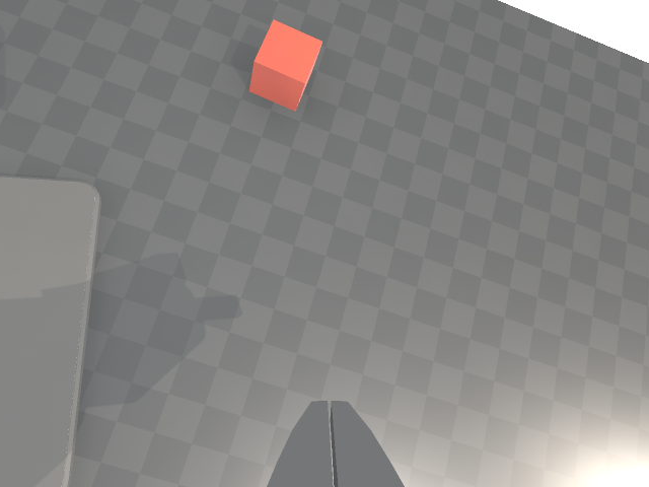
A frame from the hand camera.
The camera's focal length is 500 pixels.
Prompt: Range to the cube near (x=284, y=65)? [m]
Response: 0.269

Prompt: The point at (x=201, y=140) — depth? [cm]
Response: 27.9

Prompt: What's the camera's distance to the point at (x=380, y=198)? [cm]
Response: 29.5

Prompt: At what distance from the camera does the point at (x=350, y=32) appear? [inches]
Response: 12.6

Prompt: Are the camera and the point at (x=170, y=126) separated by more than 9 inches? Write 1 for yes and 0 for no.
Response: 1

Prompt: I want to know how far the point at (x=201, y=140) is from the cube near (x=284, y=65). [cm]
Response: 6.2

